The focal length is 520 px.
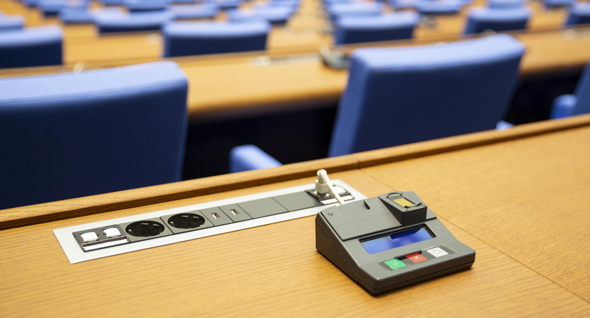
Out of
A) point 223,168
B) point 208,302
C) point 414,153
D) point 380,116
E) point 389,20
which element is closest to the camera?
point 208,302

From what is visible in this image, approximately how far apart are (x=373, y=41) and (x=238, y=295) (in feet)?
7.08

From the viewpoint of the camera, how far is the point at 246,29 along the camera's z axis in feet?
6.42

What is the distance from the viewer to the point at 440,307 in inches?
16.8

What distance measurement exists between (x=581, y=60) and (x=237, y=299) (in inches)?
63.0

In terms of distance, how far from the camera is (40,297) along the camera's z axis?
1.37 feet

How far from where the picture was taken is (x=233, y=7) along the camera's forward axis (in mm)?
5793

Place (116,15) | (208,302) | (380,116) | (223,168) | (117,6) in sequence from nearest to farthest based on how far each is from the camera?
(208,302)
(380,116)
(223,168)
(116,15)
(117,6)

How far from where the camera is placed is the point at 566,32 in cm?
227

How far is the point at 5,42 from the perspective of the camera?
1525mm

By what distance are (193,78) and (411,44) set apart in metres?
0.93

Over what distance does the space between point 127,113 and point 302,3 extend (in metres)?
7.61

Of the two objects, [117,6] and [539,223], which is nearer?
[539,223]

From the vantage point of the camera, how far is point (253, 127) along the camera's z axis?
1482 millimetres

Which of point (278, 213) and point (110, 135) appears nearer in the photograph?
point (278, 213)

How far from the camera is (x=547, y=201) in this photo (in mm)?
618

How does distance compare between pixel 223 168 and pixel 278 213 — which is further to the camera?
pixel 223 168

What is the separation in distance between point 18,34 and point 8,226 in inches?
50.7

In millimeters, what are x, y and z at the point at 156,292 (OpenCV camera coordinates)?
(-115, 111, 435)

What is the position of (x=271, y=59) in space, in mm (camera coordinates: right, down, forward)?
(-73, -305, 1602)

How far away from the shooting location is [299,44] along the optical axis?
98.1 inches

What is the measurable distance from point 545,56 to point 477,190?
1232mm

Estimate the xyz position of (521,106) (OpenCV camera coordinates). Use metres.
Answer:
(0.84, -0.19, 1.94)
